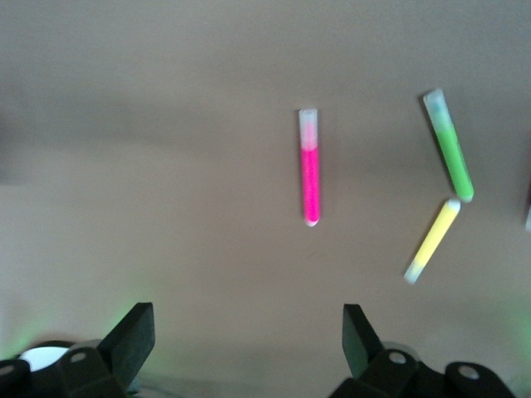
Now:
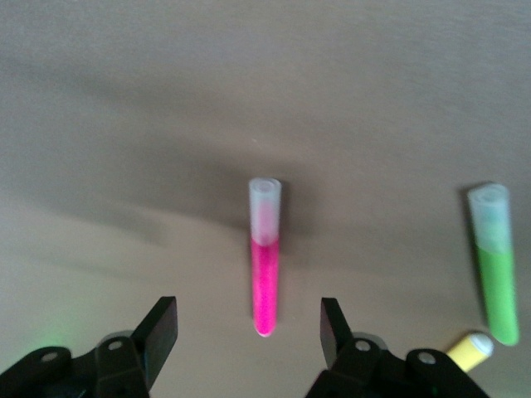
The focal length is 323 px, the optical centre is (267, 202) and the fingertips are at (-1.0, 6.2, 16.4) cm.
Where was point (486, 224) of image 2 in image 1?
[436, 114]
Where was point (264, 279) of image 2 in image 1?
[310, 177]
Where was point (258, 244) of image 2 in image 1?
[306, 151]
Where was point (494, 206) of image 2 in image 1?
[437, 101]
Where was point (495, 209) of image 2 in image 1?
[438, 103]
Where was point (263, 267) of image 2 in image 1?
[309, 167]
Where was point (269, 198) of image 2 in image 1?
[311, 119]
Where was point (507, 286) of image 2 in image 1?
[456, 152]
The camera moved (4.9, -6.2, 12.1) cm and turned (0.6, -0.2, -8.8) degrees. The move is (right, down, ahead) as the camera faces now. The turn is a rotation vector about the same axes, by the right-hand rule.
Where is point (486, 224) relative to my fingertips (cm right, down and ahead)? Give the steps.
Match in image 1: (436, 114)
Lens distortion: small
Without the rotation = (436, 114) rotated by (-0.6, 0.2, 8.8) degrees = (448, 144)
Parallax in y = 144 - 224 = -80 px
Pixels from centre = 144 - 202 = -58 px
Depth = (focal length × move down - pixels from centre × move ahead) / parallax = (323 × (-6.2) - (-58) × 12.1) / (-80) = (-2002.6 - (-701.8)) / (-80) = -1300.8 / (-80) = 16.3 cm
Right of the camera = (x - centre x) × depth / focal length = (486 - 267) × 16.3 / 323 = 11.1 cm
Down from the camera = (y - centre y) × depth / focal length = (224 - 202) × 16.3 / 323 = 1.1 cm
Offset = (right, down, depth) - fingertips = (11.1, 1.1, 16.3) - (-1.0, 6.2, 16.4) = (12.1, -5.1, -0.1) cm
Between the fingers? no
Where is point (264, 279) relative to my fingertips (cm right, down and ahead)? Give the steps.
Match in image 1: (310, 177)
Lens distortion: small
Without the rotation = (310, 177) rotated by (-0.6, 0.2, 8.8) degrees = (314, 187)
Parallax in y = 187 - 279 = -92 px
Pixels from centre = 187 - 202 = -15 px
Depth = (focal length × move down - pixels from centre × move ahead) / parallax = (323 × (-6.2) - (-15) × 12.1) / (-92) = (-2002.6 - (-181.5)) / (-92) = -1821.1 / (-92) = 19.8 cm
Right of the camera = (x - centre x) × depth / focal length = (264 - 267) × 19.8 / 323 = -0.2 cm
Down from the camera = (y - centre y) × depth / focal length = (279 - 202) × 19.8 / 323 = 4.7 cm
Offset = (right, down, depth) - fingertips = (-0.2, 4.7, 19.8) - (-1.0, 6.2, 16.4) = (0.8, -1.5, 3.4) cm
Between the fingers? no
